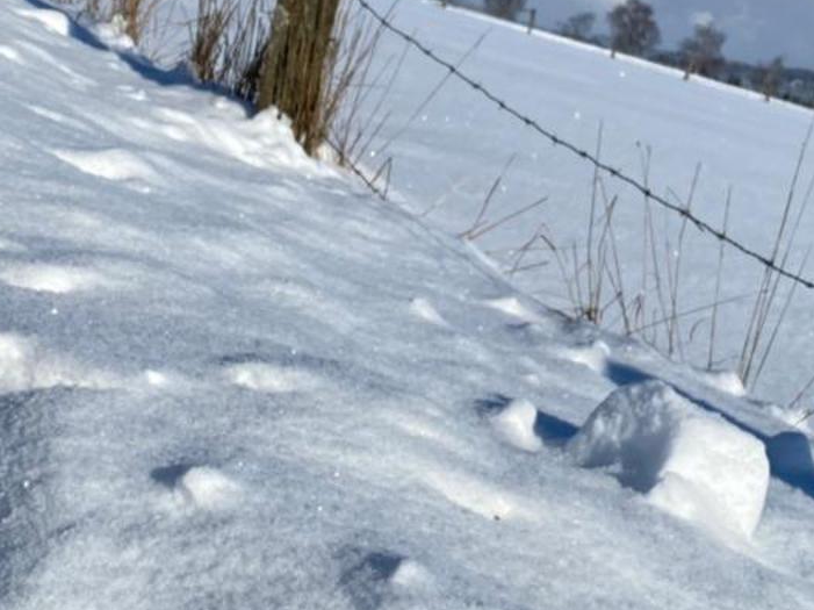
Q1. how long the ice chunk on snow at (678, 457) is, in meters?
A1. approx. 0.233 meters

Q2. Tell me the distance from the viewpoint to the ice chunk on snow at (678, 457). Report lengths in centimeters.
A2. approx. 206.0 centimeters

